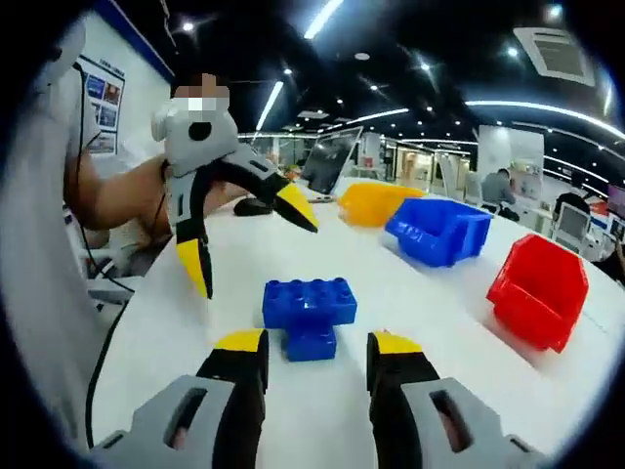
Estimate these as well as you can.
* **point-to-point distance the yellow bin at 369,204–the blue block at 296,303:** 12.2 inches.
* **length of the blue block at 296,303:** 2.5 inches.
